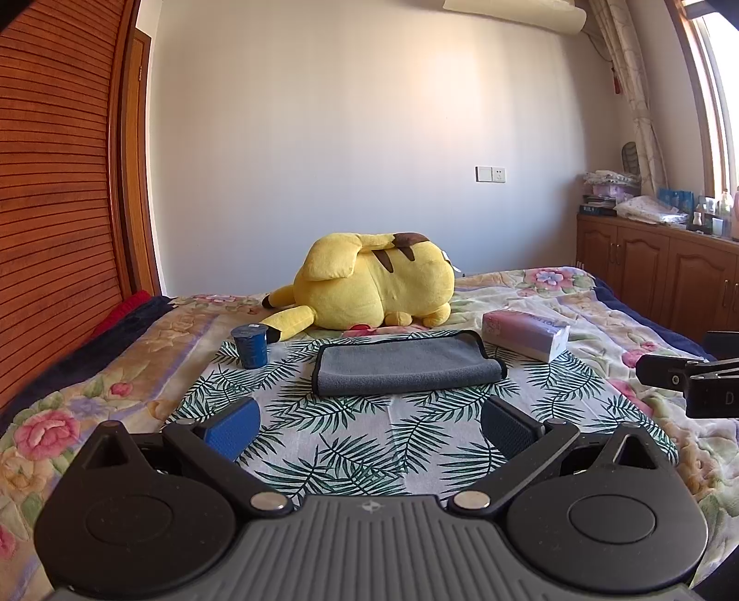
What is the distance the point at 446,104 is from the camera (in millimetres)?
1538

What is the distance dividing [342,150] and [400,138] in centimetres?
30.5

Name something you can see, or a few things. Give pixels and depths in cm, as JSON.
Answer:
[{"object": "leaf cloth", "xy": [351, 430], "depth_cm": 41.3}]

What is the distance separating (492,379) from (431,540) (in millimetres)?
477

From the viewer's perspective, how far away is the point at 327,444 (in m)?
0.39

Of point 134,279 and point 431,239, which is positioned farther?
point 431,239

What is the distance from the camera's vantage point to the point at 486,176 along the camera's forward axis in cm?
167.6

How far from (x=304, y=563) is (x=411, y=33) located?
6.883 ft

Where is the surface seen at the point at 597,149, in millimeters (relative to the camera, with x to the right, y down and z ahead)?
(1392, -1059, 1594)

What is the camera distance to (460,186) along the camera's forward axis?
1.69 meters

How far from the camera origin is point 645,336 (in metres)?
0.64

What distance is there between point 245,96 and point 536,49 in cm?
170.7

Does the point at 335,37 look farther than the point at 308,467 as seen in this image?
Yes

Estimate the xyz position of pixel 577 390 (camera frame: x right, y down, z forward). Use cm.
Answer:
(31.2, 10.8, 45.1)

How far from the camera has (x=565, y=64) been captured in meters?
1.41

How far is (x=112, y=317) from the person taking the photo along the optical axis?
0.70 m

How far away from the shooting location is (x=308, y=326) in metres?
0.79

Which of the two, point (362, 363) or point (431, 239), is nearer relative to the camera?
point (362, 363)
